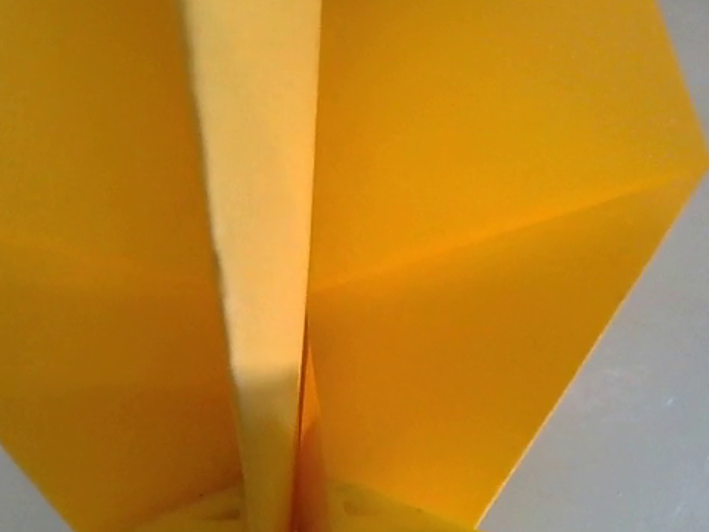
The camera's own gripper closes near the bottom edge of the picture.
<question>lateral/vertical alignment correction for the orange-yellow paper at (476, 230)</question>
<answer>Right by 2.7 cm and up by 4.2 cm</answer>
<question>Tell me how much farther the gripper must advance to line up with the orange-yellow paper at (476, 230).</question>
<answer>Roughly 1.2 cm</answer>
